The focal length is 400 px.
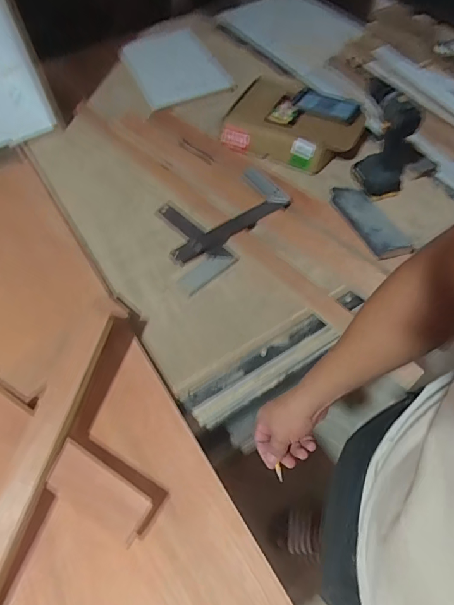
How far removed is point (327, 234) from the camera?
89.5cm

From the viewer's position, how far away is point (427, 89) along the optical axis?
116.0 cm

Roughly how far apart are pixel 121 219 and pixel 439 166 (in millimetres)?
828

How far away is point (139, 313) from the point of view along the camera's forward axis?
82.3 cm

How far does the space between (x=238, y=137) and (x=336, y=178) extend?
10.80 inches

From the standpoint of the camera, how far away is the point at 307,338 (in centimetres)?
78.8

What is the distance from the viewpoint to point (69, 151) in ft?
3.630

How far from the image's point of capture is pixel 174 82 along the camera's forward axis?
141.4cm

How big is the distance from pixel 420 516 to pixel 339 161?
903 mm

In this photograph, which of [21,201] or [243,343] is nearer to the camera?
[243,343]

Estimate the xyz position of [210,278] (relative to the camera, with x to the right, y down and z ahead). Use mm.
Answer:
(-35, -51, 857)

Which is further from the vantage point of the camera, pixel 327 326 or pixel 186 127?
pixel 186 127

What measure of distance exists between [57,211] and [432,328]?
0.870 m

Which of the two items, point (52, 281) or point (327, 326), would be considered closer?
point (327, 326)

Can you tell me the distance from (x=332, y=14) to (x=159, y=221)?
3.989 ft

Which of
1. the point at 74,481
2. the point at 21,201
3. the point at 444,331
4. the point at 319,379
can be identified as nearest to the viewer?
the point at 444,331

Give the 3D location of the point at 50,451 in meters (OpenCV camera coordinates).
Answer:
(-0.266, 0.225, 0.603)

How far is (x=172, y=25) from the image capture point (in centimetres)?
138.8

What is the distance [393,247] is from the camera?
0.832m

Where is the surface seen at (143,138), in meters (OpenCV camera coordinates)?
(-0.220, -0.430, 1.050)

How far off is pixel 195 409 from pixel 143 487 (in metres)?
0.156

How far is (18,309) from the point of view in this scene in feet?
2.843

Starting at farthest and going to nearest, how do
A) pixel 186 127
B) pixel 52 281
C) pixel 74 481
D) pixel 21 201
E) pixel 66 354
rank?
pixel 186 127 > pixel 21 201 > pixel 52 281 > pixel 66 354 > pixel 74 481
